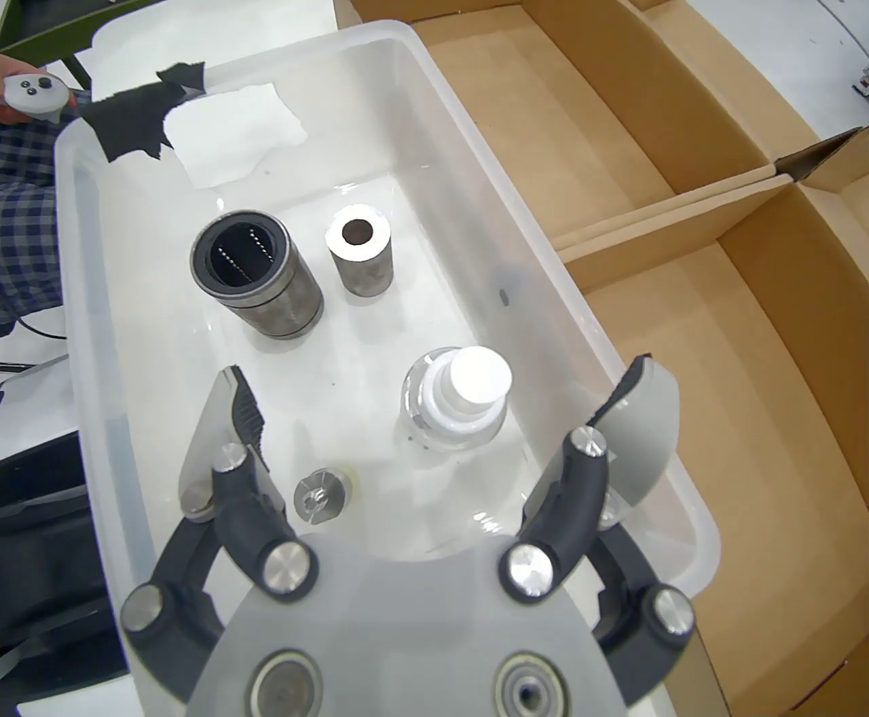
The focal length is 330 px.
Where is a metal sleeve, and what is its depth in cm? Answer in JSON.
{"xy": [360, 259], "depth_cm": 18.4}
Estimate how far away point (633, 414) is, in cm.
8.4
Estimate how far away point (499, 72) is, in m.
0.295
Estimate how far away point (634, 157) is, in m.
0.268
